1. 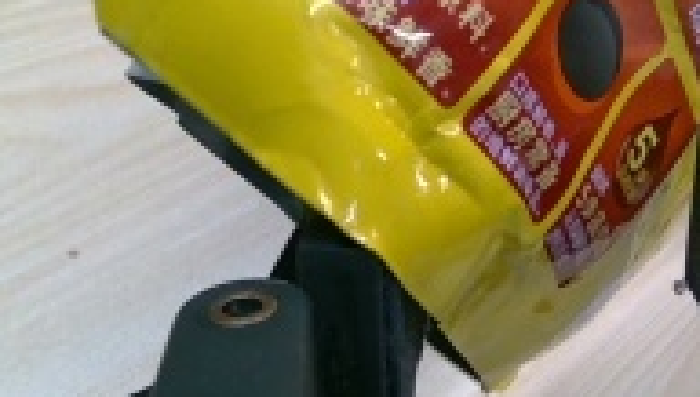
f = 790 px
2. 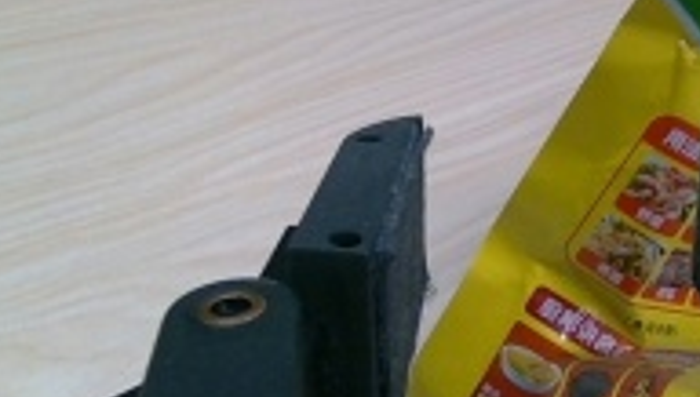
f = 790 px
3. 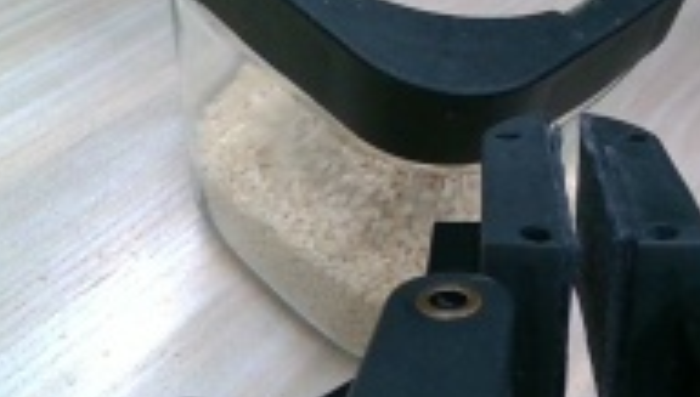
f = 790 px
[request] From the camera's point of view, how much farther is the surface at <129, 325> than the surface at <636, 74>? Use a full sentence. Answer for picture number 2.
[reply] How much farther the surface at <129, 325> is than the surface at <636, 74> from the camera: 11.9 centimeters.
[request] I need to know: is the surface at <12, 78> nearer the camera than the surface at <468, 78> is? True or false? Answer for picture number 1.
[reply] False.
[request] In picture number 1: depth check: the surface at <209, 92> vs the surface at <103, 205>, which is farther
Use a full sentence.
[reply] Checking the surface at <209, 92> against the surface at <103, 205>, the farther from the camera turns out to be the surface at <103, 205>.
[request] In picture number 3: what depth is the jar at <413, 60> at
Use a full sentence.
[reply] The jar at <413, 60> appears at a camera distance of 10.4 centimeters.
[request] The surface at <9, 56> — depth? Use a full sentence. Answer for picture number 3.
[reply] Relative to the camera, the surface at <9, 56> sits at a depth of 21.8 centimeters.
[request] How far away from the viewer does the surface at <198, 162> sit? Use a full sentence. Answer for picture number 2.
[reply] The range from the camera to the surface at <198, 162> is 31.5 centimeters.
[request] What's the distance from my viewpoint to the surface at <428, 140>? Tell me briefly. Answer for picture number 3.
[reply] The surface at <428, 140> sits 10.8 centimeters from the camera.
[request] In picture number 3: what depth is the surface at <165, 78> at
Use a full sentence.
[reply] The surface at <165, 78> appears at a camera distance of 21.8 centimeters.
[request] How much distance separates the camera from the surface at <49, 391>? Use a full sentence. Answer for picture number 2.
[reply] Along the camera's viewing axis, the surface at <49, 391> is 23.7 centimeters out.
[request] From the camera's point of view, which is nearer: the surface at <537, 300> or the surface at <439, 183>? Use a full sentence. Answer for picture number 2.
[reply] Of the surface at <537, 300> and the surface at <439, 183>, the one in front from the camera's view is the surface at <537, 300>.
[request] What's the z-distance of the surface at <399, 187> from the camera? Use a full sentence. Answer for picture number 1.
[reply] The z-distance from the camera to the surface at <399, 187> is 8.1 centimeters.
